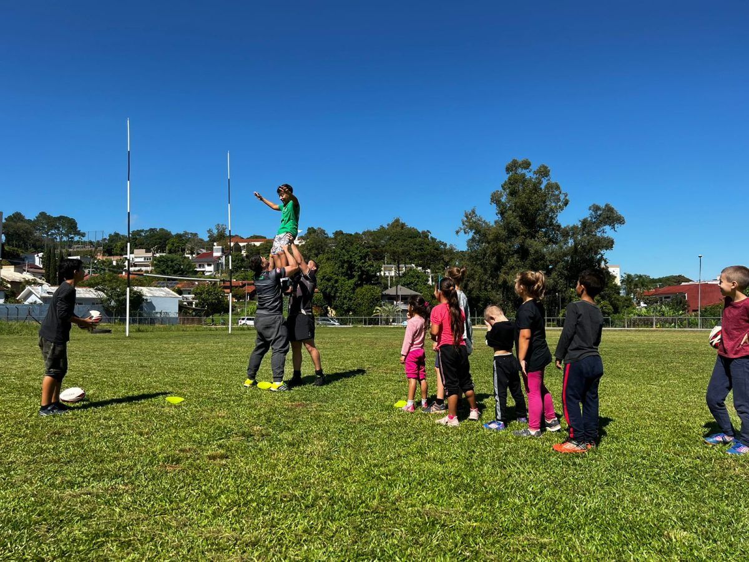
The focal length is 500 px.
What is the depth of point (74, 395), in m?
6.500
